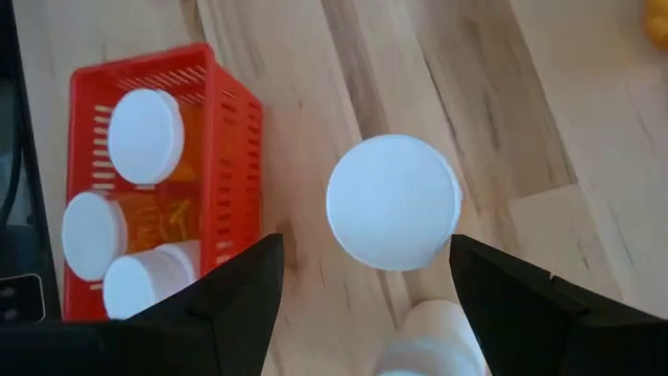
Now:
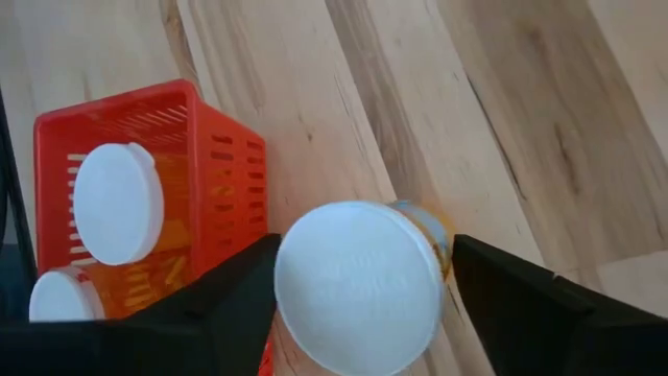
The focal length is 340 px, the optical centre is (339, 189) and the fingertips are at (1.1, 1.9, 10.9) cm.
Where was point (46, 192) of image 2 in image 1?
[77, 132]
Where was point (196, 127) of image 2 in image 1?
[212, 80]
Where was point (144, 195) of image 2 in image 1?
[169, 128]
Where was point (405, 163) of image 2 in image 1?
[374, 126]
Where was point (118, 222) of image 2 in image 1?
[146, 150]
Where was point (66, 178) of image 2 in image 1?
[93, 123]
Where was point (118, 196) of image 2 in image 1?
[147, 129]
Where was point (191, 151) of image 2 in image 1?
[207, 99]
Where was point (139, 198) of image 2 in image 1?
[165, 131]
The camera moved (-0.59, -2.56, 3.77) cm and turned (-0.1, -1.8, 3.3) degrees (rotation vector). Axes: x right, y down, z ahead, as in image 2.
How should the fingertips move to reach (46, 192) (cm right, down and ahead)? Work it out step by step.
Match in image 1: (77, 132)
Lens distortion: small
Without the rotation = (77, 132) rotated by (0.1, 1.8, -3.3) degrees = (91, 147)
Shift in x = 91 - 46 = 45 px
Pixels from centre = 91 - 339 = -248 px
Depth = (focal length × move right - pixels from centre × move ahead) / shift = (340 × (-0.59) - (-248) × 3.77) / 45 = (-200.6 - (-934.96)) / 45 = 734.36 / 45 = 16.3 cm
Right of the camera ≈ -14.3 cm
Down from the camera ≈ 0.2 cm
From the fingertips = (right, down, depth) - fingertips = (-14.3, 0.2, 16.3) - (1.1, 1.9, 10.9) = (-15.4, -1.7, 5.4) cm
Between the fingers? no
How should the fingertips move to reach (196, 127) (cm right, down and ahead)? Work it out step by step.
Match in image 1: (212, 80)
Lens distortion: small
Without the rotation = (212, 80) rotated by (0.1, 1.8, -3.3) degrees = (218, 88)
Shift in y = 88 - 127 = -39 px
Pixels from centre = 88 - 189 = -101 px
Depth = (focal length × move down - pixels from centre × move ahead) / shift = (340 × (-2.56) - (-101) × 3.77) / (-39) = (-870.4 - (-380.77)) / (-39) = -489.63 / (-39) = 12.6 cm
Right of the camera = (x - centre x) × depth / focal length = (196 - 339) × 12.6 / 340 = -5.3 cm
Down from the camera = (y - centre y) × depth / focal length = (127 - 189) × 12.6 / 340 = -2.3 cm
From the fingertips = (right, down, depth) - fingertips = (-5.3, -2.3, 12.6) - (1.1, 1.9, 10.9) = (-6.4, -4.2, 1.7) cm
Between the fingers? no
